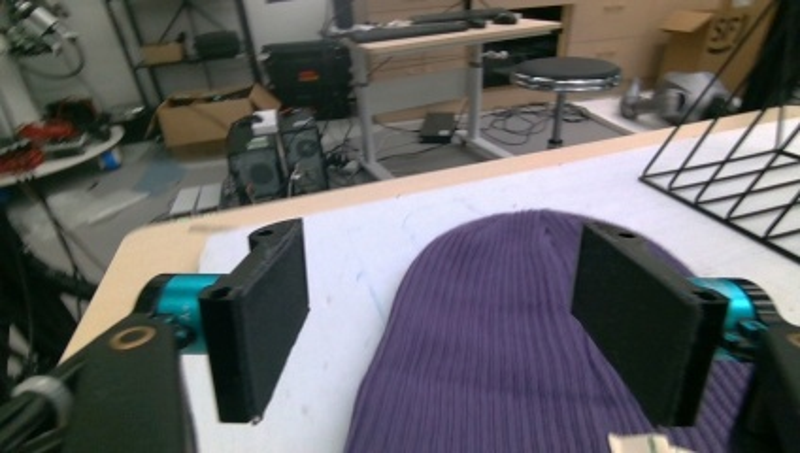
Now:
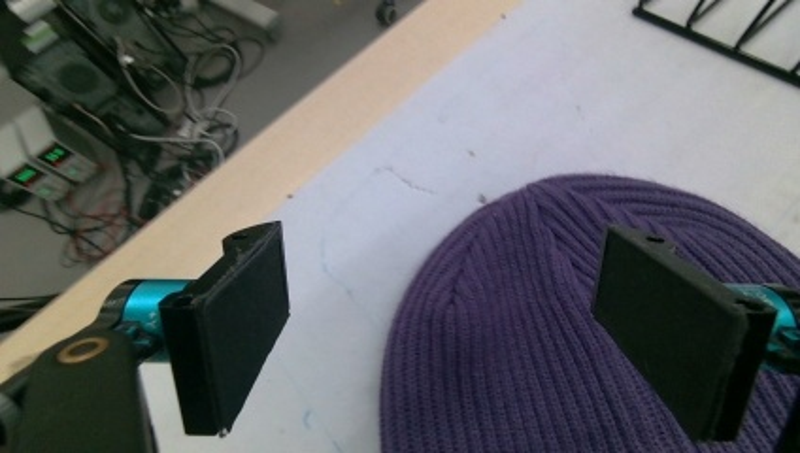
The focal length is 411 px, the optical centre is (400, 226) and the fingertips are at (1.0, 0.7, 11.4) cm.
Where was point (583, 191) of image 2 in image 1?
[577, 218]
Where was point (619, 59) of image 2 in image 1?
[623, 194]
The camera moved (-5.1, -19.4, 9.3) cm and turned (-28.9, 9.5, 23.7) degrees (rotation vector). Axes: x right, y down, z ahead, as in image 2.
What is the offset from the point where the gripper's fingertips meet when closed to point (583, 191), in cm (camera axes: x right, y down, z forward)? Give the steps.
Same point in image 1: (577, 218)
Lens distortion: small
Corrected for the turn = (577, 218) rotated by (28.9, -9.5, -23.7) degrees = (460, -70)
Disparity in y = -70 - 191 = -261 px
Pixels from centre = -70 - 226 = -296 px
Depth = (focal length · move down - pixels from centre · move ahead) / disparity = (411 · (-19.4) - (-296) · 9.3) / (-261) = (-7973.4 - (-2752.8)) / (-261) = -5220.6 / (-261) = 20.0 cm
Right of the camera = (x - centre x) · depth / focal length = (583 - 400) · 20.0 / 411 = 8.9 cm
Down from the camera = (y - centre y) · depth / focal length = (191 - 226) · 20.0 / 411 = -1.7 cm
From the fingertips = (right, down, depth) - fingertips = (8.9, -1.7, 20.0) - (1.0, 0.7, 11.4) = (7.9, -2.4, 8.6) cm
Between the fingers? no
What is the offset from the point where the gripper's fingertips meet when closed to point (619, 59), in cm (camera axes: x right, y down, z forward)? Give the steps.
Same point in image 1: (623, 194)
Lens distortion: small
Corrected for the turn = (623, 194) rotated by (28.9, -9.5, -23.7) degrees = (501, -123)
Disparity in y = -123 - 59 = -182 px
Pixels from centre = -123 - 226 = -349 px
Depth = (focal length · move down - pixels from centre · move ahead) / disparity = (411 · (-19.4) - (-349) · 9.3) / (-182) = (-7973.4 - (-3245.7)) / (-182) = -4727.7 / (-182) = 26.0 cm
Right of the camera ≈ 14.1 cm
Down from the camera ≈ -10.6 cm
From the fingertips = (right, down, depth) - fingertips = (14.1, -10.6, 26.0) - (1.0, 0.7, 11.4) = (13.1, -11.3, 14.6) cm
Between the fingers? no
